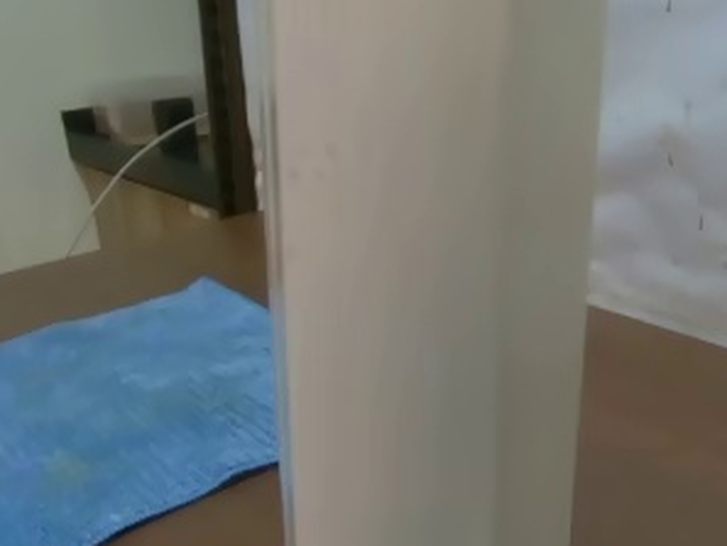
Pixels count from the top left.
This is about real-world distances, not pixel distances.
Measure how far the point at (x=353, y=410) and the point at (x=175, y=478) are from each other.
15.2 inches

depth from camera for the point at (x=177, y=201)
55.7 inches

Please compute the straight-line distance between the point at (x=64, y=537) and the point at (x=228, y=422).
4.6 inches

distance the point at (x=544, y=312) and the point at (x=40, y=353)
23.5 inches

